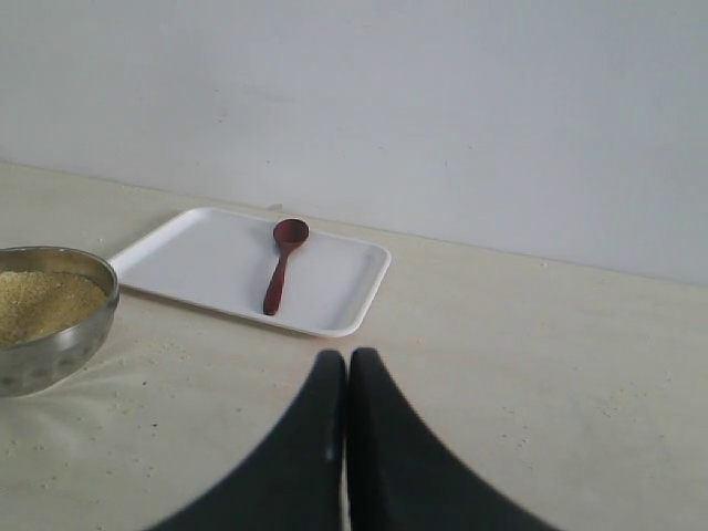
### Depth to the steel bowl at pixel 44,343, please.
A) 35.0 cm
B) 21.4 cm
A

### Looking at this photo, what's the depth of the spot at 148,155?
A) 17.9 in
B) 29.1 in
B

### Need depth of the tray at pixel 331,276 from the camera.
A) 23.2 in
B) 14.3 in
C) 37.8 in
A

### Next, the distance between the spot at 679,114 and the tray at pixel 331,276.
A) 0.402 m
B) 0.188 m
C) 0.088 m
A

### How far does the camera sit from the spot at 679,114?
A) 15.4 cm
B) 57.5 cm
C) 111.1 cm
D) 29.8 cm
B

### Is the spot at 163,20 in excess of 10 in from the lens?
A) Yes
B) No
A

